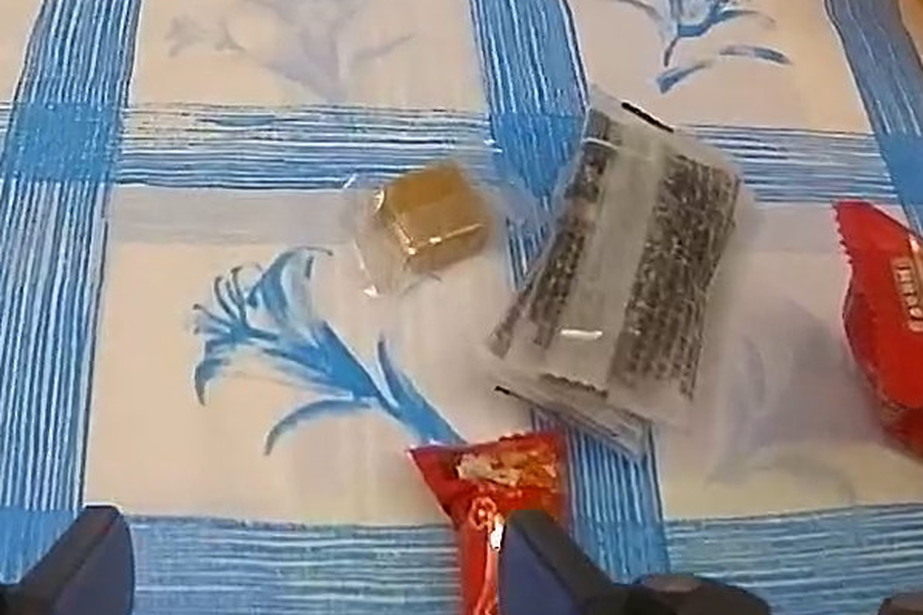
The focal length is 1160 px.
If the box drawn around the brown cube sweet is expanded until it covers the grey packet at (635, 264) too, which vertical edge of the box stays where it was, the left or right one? left
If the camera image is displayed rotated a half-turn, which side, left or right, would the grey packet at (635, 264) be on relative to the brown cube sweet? left
